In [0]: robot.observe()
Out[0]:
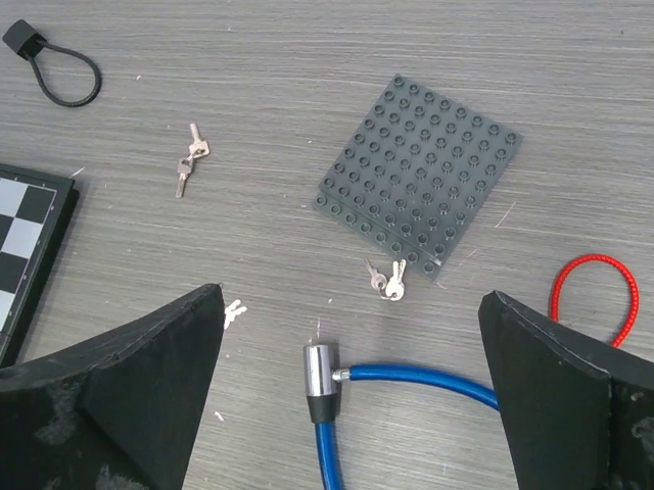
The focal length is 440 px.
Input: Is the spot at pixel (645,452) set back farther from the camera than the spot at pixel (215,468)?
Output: No
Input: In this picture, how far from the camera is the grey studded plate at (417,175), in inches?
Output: About 14.5 inches
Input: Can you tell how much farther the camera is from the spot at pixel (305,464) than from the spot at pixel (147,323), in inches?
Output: About 9.9 inches
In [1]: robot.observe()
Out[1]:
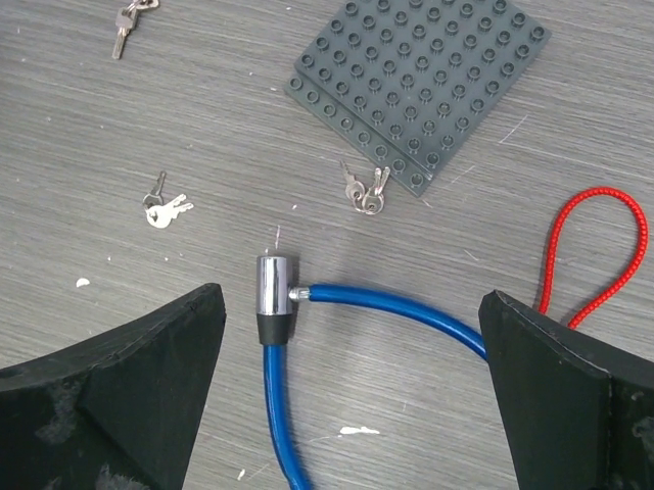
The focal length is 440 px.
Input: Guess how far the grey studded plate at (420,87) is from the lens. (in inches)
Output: About 11.8 inches
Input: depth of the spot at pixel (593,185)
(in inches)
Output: About 11.7 inches
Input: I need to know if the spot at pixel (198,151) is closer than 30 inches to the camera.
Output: Yes
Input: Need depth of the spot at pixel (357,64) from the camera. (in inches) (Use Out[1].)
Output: About 12.0 inches
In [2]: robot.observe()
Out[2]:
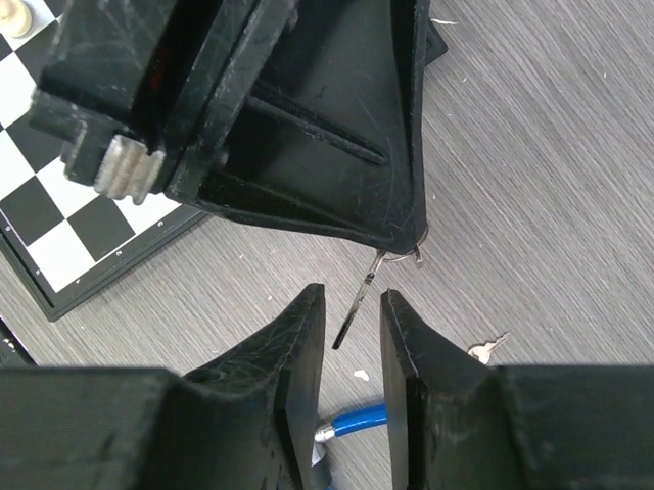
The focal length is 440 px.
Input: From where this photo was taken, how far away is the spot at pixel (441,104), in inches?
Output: About 11.2 inches
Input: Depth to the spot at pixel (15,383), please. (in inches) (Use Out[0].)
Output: About 2.8 inches
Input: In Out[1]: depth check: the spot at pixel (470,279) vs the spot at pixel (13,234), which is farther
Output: The spot at pixel (13,234)
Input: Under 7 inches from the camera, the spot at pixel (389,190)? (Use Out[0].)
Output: No
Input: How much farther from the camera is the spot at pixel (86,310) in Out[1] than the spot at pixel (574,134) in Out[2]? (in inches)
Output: 2.8 inches
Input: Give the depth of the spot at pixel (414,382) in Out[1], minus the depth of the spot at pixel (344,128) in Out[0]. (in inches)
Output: -4.5 inches
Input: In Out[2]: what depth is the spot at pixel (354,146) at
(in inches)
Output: About 4.3 inches
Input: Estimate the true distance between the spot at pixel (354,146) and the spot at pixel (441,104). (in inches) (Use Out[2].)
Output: About 7.9 inches
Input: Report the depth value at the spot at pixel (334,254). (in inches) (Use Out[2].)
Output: About 11.9 inches
